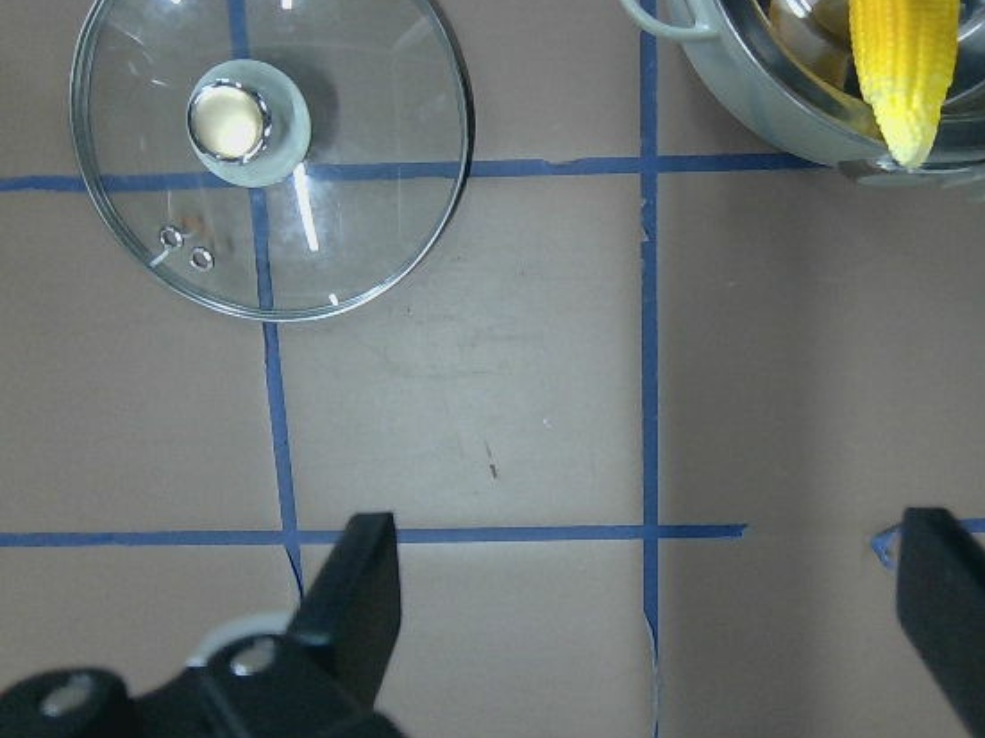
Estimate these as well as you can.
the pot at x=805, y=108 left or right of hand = right
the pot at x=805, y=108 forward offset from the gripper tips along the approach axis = 230mm
